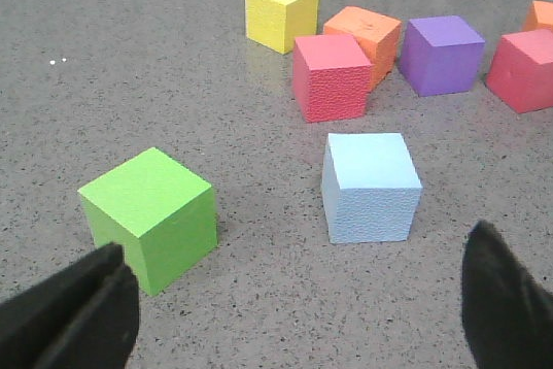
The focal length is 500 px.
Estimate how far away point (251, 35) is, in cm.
60.0
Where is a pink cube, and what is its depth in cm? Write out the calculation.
Pixel: (331, 66)
Endpoints: (332, 35), (332, 120)
Size in the image = 120 - 35 = 85 px
Real size ≈ 8.2 cm
Distance from the camera = focal length * real size / size in the image = 500 * 8.2 / 85 = 48.2 cm
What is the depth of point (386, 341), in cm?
32.7
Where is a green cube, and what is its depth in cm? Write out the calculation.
Pixel: (150, 206)
Endpoints: (115, 168), (193, 264)
Size in the image = sqrt((193 - 115)^2 + (264 - 168)^2) = 124 px
Real size ≈ 8.5 cm
Distance from the camera = focal length * real size / size in the image = 500 * 8.5 / 124 = 34.3 cm
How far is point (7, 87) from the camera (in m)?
0.498
